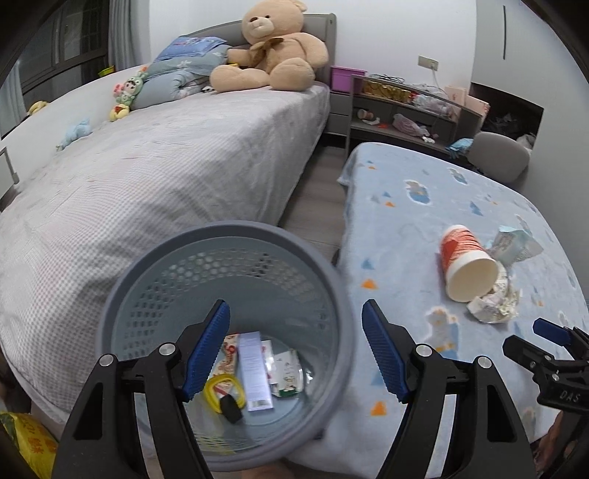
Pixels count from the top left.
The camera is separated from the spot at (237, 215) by 0.479m.
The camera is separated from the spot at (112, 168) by 0.312m.
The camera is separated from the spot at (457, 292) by 0.210m.
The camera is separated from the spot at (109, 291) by 0.203m.
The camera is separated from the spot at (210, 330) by 0.087m.
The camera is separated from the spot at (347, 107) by 1.277m.
